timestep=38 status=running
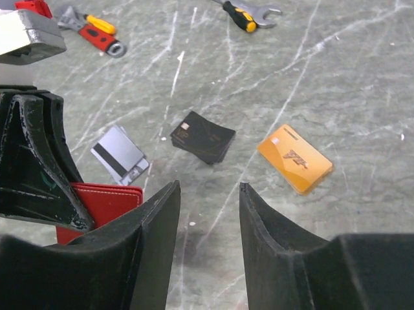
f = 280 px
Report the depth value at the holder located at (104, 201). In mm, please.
249 mm
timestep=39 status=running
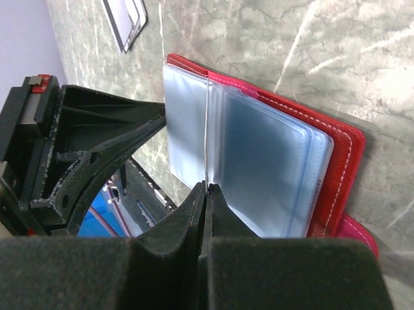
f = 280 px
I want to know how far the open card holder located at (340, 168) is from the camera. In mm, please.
116 mm
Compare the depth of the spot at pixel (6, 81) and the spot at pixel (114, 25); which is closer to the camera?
the spot at pixel (114, 25)
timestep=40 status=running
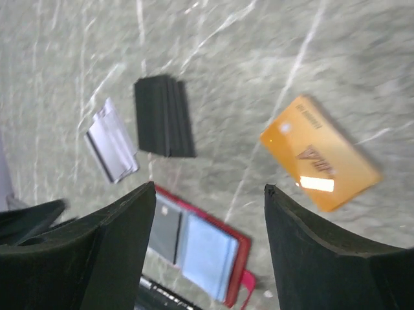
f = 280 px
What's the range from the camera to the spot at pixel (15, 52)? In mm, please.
520 mm
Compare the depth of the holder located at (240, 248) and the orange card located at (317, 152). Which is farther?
the holder
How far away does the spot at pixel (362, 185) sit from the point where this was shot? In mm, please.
208 mm
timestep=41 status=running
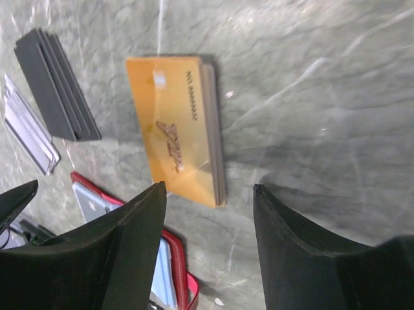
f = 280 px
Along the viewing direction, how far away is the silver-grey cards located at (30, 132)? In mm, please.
325 mm
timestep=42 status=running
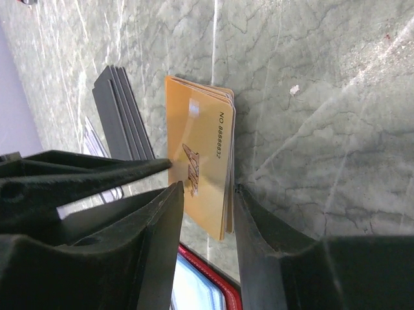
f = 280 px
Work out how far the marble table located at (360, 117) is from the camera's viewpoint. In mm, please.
92 mm
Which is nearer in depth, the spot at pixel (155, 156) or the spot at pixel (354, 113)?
the spot at pixel (354, 113)
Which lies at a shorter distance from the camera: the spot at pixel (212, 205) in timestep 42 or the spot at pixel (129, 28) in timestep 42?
the spot at pixel (212, 205) in timestep 42
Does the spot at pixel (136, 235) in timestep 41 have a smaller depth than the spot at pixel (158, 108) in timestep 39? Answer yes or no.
yes
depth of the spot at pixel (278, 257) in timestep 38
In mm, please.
50 mm
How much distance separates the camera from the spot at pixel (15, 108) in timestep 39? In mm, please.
168 mm
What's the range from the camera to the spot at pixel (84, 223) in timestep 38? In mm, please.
249 mm
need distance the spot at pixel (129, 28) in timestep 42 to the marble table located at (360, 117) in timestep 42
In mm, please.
167 mm
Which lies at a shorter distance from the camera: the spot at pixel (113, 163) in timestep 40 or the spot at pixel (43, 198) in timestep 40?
the spot at pixel (113, 163) in timestep 40
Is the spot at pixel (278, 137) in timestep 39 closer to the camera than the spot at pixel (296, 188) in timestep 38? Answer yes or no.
yes
